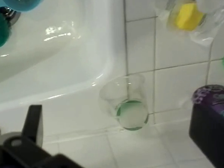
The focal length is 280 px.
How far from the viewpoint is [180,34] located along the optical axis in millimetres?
556

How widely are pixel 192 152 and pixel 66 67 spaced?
0.320m

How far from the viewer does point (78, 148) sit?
23.94 inches

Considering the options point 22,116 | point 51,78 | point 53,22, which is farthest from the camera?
point 53,22

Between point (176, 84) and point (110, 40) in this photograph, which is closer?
point (110, 40)

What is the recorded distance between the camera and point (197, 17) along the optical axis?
1.698 ft

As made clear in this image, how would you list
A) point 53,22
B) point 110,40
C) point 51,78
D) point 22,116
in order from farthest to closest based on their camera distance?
point 53,22
point 51,78
point 22,116
point 110,40

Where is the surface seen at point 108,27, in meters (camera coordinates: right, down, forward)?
(-0.008, -0.105, 0.519)

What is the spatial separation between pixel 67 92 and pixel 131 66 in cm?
14.1

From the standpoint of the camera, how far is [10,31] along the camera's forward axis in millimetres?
670

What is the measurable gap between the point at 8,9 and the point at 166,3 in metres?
0.367

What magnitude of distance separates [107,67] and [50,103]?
0.455 ft

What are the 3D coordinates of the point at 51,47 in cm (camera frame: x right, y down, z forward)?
(-15.9, -9.5, 70.9)

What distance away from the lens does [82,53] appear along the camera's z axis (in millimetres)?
673

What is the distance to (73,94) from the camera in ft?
1.879

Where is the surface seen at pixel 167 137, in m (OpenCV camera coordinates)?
(0.117, 0.115, 0.626)

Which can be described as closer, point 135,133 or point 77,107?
point 77,107

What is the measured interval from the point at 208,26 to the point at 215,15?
0.021 m

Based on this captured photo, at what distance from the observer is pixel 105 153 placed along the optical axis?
59.5 cm

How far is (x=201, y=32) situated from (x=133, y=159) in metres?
0.283

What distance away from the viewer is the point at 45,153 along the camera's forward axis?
10.4cm

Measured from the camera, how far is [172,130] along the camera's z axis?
645 millimetres

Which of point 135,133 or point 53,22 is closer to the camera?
point 135,133
